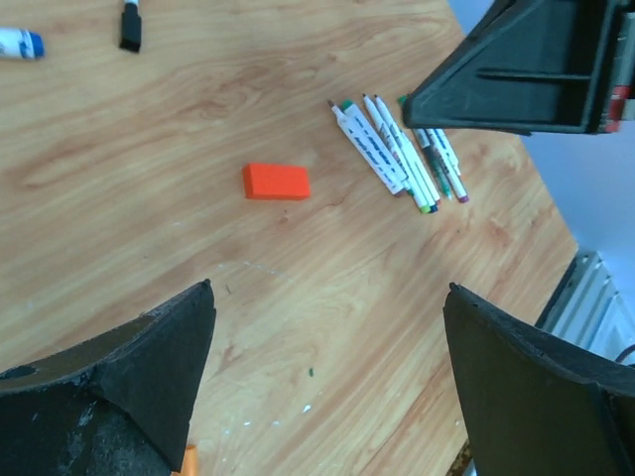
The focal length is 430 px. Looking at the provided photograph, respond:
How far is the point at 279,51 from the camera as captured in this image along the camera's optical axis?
0.380 m

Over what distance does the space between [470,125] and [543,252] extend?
1.396 feet

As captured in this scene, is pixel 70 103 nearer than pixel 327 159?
Yes

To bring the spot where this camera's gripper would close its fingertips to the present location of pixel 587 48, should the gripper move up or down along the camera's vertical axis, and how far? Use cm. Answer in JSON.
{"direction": "up", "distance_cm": 10.2}

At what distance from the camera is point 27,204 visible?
247mm

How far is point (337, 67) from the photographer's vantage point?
1.363ft

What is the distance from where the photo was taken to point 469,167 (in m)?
0.499

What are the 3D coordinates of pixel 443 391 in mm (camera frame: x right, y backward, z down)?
(115, -387, 141)

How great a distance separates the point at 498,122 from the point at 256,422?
0.771 feet

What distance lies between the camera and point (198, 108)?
322 mm

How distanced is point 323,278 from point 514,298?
0.264 metres

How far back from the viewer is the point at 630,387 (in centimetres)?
6.4

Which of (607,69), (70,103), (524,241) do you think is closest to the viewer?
(607,69)

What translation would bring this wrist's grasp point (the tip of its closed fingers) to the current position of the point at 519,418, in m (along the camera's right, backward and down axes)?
(0.038, 0.061, 0.019)

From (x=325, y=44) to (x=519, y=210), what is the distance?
0.317 m

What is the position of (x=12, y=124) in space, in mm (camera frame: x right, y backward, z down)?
(-176, -253, -65)

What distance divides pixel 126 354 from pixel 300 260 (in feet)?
0.828

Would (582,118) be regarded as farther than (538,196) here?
No

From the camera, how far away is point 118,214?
27.2 centimetres

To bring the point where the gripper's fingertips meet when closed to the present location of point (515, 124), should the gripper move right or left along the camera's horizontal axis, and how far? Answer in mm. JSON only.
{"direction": "right", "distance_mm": 86}

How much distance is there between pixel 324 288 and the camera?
343mm

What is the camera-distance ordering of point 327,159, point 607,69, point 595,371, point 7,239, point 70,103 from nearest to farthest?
point 595,371
point 607,69
point 7,239
point 70,103
point 327,159

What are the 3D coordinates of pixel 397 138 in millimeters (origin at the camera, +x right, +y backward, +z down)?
(80, -427, -99)

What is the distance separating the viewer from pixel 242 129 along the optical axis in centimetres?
33.8

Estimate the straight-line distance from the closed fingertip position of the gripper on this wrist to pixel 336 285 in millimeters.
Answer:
203

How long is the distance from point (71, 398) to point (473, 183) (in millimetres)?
490

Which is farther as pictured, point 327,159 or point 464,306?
point 327,159
